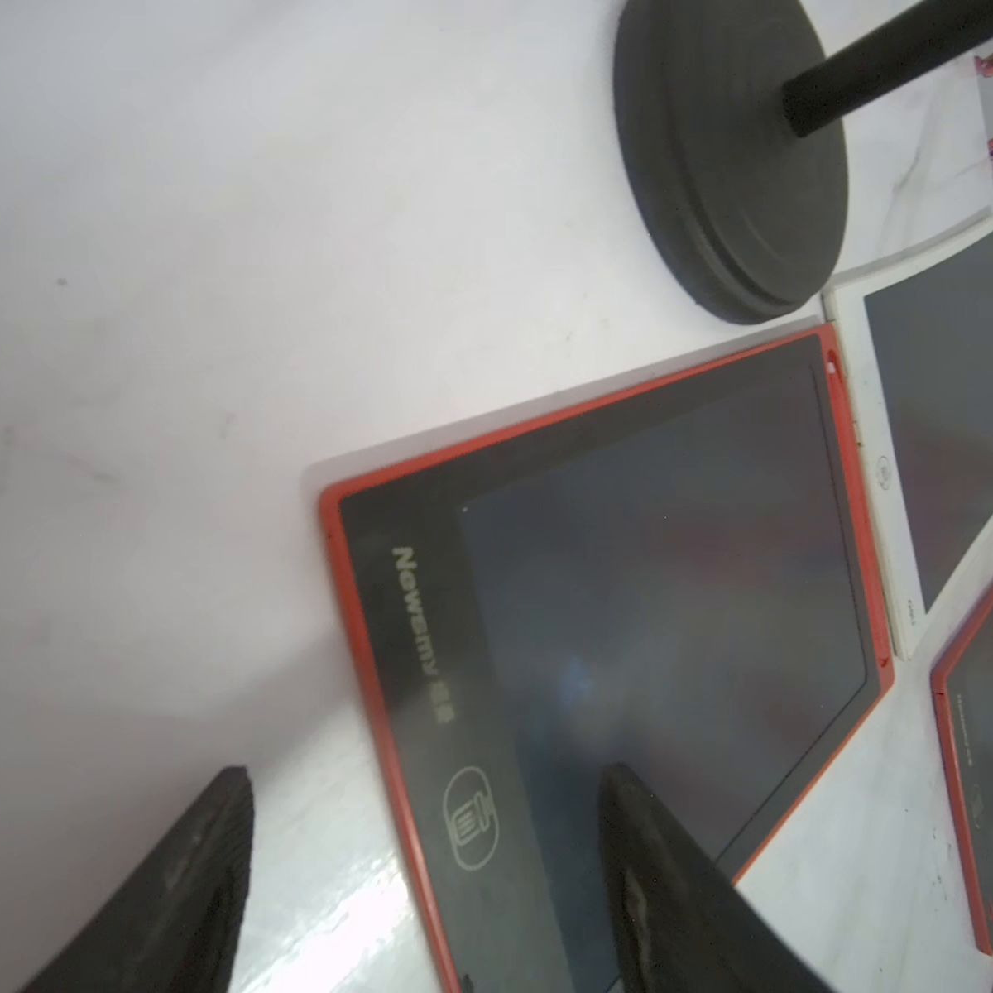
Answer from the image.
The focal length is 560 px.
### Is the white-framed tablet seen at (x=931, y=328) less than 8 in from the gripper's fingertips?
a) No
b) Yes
a

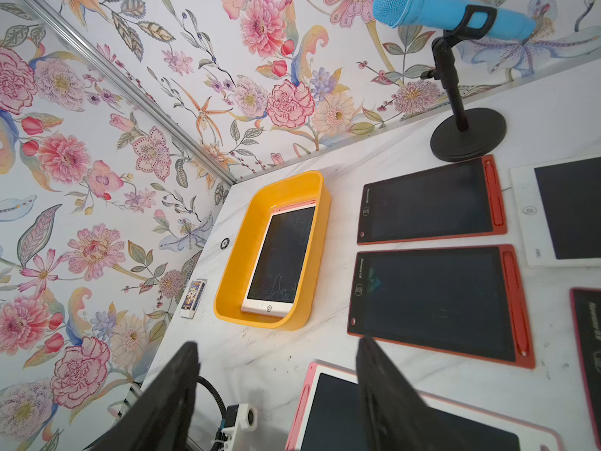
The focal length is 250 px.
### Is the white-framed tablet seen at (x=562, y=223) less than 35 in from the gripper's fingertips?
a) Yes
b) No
a

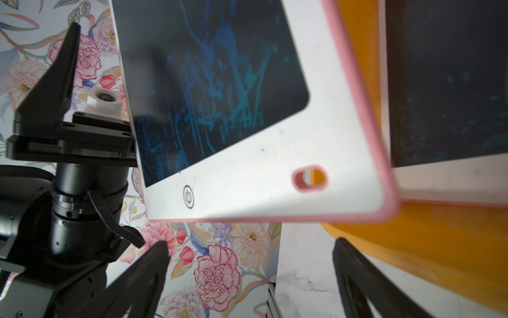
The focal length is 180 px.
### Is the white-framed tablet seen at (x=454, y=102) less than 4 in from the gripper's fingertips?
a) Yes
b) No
b

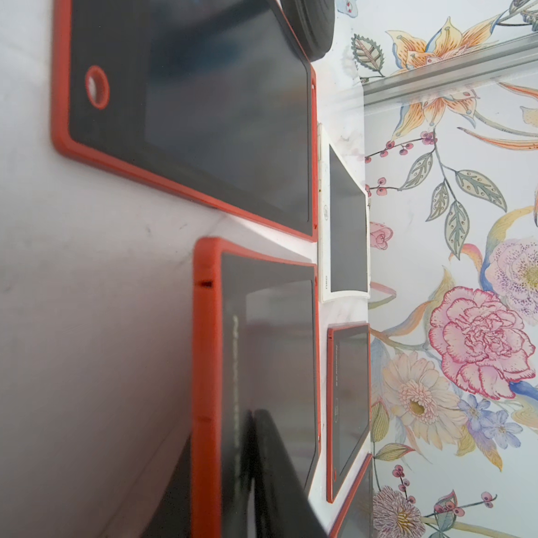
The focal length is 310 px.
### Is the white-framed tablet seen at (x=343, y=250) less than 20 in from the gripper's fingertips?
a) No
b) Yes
b

